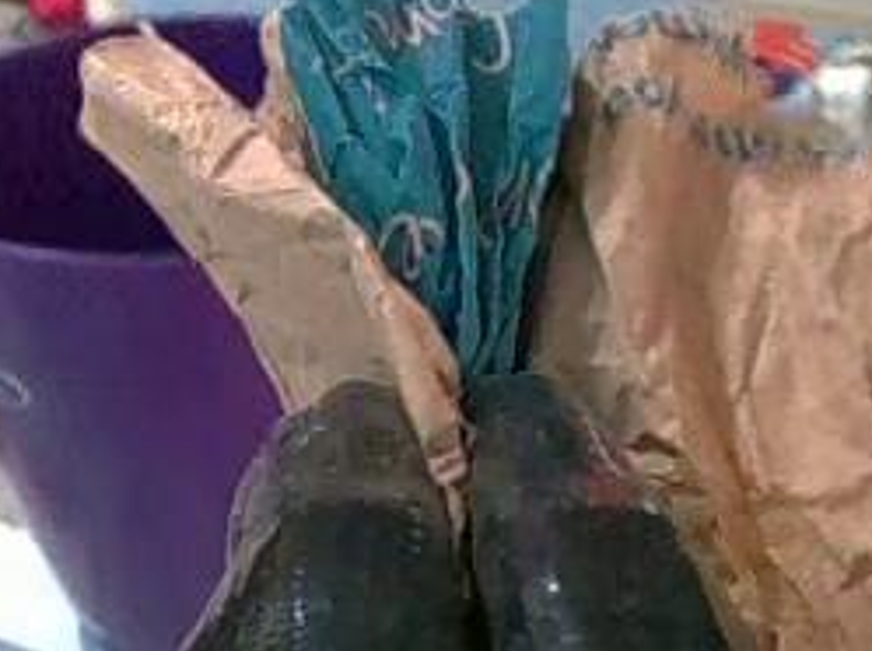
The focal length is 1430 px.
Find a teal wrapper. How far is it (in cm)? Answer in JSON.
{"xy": [418, 131], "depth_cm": 11.4}
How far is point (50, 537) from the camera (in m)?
0.751
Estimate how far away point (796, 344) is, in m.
0.115
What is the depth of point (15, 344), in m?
0.626
